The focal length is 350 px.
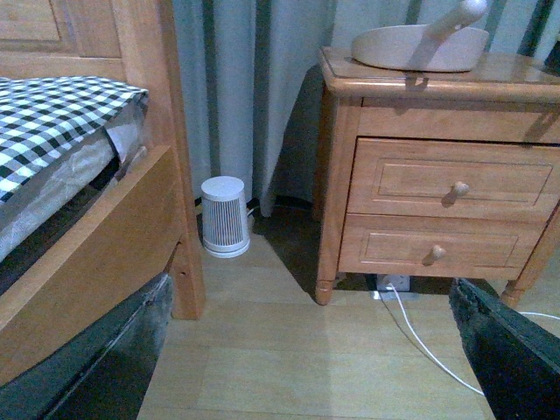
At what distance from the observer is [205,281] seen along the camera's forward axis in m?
0.897

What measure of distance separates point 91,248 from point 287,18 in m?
0.708

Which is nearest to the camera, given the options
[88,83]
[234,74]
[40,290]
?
[40,290]

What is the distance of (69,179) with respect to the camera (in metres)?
0.359

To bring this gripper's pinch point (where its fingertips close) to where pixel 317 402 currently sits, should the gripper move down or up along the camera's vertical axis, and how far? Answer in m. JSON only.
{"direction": "down", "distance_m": 0.323}

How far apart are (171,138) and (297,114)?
1.591 feet

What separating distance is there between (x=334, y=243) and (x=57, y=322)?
0.513 m

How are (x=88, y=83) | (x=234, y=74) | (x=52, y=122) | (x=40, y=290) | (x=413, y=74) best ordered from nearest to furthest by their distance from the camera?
(x=40, y=290), (x=52, y=122), (x=88, y=83), (x=413, y=74), (x=234, y=74)

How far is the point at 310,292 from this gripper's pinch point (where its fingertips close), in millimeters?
791

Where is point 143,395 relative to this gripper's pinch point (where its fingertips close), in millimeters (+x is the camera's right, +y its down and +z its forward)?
(-42, 22, -18)

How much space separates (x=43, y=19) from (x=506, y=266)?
89.9cm

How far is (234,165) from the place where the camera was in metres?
0.969

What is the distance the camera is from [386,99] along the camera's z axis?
1.806 ft

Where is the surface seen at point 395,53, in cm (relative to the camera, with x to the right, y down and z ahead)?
(19.2, -26.6, 57.3)

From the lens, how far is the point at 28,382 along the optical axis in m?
0.063

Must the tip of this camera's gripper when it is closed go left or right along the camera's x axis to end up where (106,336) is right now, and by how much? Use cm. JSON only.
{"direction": "left", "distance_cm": 4.7}

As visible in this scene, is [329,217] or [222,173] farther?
[222,173]

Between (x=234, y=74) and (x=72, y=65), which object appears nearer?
(x=72, y=65)

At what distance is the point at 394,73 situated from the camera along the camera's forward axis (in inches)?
22.27

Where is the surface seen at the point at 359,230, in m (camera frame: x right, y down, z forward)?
(0.156, 0.031, 0.686)

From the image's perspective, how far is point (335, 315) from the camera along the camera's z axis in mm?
808

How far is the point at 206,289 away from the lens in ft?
2.864

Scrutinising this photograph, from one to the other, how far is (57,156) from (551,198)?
763 mm

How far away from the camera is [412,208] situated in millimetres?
651

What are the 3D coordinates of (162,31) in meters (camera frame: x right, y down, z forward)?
(-0.155, -0.242, 0.457)

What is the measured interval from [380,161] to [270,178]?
458 millimetres
